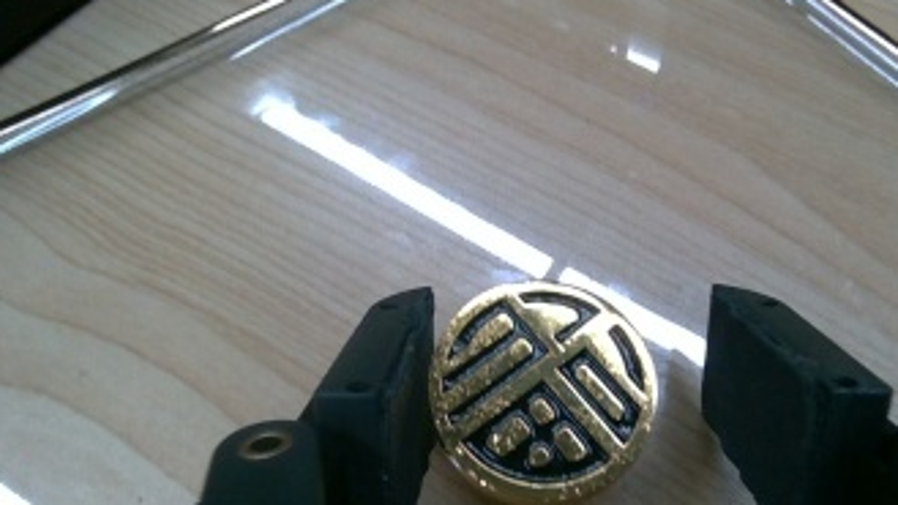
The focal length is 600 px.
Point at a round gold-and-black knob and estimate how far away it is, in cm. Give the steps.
Location: (544, 386)
Edge pixels: (543, 285), (543, 503)
Span in the image = 503 − 285 = 218 px
True span ≈ 3.2 cm
Distance = focal length × true span ÷ span in the image = 600 × 3.2 ÷ 218 = 8.8 cm
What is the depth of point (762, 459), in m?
0.077
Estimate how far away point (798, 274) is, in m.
0.125
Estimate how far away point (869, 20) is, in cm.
15.6
